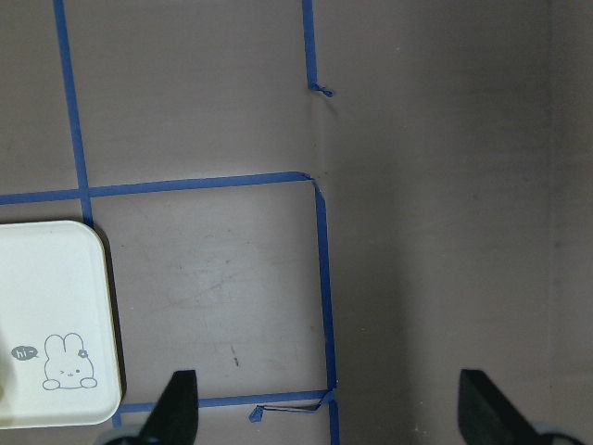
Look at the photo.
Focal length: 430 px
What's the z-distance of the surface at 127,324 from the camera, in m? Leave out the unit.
0.459
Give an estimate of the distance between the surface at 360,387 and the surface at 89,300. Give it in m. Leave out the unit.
0.305
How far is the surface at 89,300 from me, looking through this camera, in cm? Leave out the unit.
45.3
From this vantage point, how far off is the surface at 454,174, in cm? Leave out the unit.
43.8
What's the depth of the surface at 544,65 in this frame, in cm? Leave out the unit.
42.4
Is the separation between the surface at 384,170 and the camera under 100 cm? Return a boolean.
true
